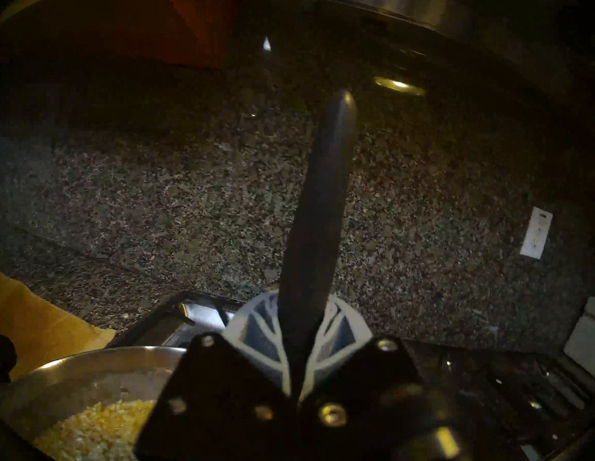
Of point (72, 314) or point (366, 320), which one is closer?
point (72, 314)

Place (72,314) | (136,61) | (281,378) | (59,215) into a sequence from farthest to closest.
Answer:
1. (59,215)
2. (136,61)
3. (72,314)
4. (281,378)

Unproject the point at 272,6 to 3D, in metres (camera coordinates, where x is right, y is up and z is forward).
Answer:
(-0.048, 0.428, 0.411)

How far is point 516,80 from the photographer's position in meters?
0.41

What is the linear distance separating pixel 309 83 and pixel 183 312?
47.0cm

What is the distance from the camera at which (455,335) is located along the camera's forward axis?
53.9 centimetres

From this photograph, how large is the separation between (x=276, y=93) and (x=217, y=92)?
0.378 feet

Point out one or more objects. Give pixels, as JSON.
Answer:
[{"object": "black-handled spoon", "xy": [323, 199]}]

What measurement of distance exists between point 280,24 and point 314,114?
191 mm

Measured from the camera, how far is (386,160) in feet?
1.55

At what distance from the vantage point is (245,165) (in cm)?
48.1

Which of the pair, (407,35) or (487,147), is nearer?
(407,35)

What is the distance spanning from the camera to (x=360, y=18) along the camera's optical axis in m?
0.40

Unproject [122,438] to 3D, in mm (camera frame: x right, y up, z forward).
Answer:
(-119, -143, 133)

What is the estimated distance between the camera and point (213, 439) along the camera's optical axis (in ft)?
0.15

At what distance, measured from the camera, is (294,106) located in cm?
45.8

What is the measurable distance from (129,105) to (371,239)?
57.2cm

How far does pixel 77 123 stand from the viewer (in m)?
0.47
